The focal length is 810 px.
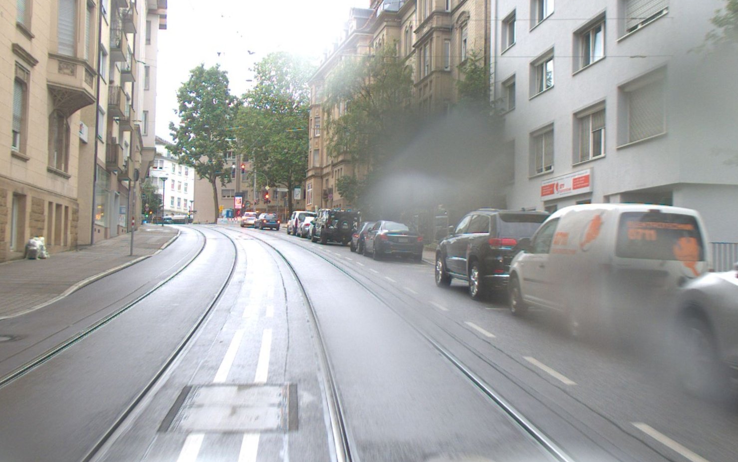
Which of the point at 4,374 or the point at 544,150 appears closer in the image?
the point at 4,374

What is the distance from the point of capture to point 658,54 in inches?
902

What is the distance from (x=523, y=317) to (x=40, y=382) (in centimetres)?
805

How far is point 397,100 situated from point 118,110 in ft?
68.5

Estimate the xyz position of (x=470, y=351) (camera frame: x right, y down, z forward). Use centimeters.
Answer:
(122, 138, 975)

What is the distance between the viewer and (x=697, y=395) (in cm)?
759

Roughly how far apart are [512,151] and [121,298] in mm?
24878

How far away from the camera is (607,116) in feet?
89.1

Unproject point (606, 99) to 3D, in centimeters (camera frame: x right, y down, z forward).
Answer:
(802, -424, 2726)

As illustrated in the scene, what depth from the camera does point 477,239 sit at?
53.6 feet

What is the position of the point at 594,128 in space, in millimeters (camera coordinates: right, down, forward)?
(8074, -3498, 28953)

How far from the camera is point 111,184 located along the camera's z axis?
39611mm

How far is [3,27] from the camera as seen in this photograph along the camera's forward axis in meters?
21.8

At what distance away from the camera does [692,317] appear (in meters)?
7.87

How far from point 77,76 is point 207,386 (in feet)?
72.1

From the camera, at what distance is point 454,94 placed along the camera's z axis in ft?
152

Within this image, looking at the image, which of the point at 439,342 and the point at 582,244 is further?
the point at 582,244

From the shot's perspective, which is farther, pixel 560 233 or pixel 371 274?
pixel 371 274

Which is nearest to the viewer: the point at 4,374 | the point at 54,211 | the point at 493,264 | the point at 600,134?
the point at 4,374

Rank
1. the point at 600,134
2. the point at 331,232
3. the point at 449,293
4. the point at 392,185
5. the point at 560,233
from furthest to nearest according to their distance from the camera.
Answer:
1. the point at 392,185
2. the point at 331,232
3. the point at 600,134
4. the point at 449,293
5. the point at 560,233

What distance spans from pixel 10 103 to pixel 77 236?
873 centimetres

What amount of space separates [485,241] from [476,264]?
0.70 m

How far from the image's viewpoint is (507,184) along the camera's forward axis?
3736 cm
